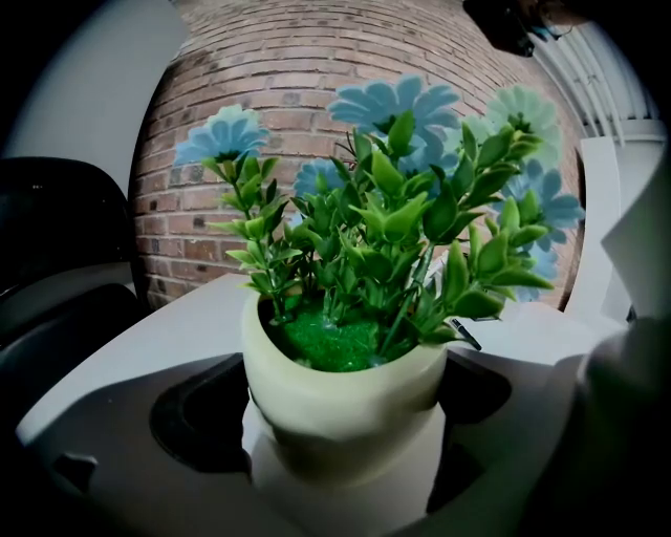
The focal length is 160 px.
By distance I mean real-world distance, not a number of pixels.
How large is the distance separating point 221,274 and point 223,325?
219 millimetres

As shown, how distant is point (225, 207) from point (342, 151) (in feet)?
0.884

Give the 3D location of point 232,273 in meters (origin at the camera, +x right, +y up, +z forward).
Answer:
(-0.242, -0.007, 0.324)

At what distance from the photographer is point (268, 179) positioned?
0.280 metres

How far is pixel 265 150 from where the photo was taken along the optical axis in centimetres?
26.2

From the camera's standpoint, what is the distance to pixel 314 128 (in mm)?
256

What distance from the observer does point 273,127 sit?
0.815 feet

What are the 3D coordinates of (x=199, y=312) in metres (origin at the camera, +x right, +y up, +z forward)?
(-0.188, -0.057, 0.172)

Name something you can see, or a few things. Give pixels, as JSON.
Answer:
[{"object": "rough red brick wall", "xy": [284, 62]}]

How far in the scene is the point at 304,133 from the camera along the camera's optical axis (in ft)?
0.848

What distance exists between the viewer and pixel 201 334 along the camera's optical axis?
13.8 centimetres

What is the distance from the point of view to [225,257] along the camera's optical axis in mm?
314

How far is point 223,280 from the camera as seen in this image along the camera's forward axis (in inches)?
10.95
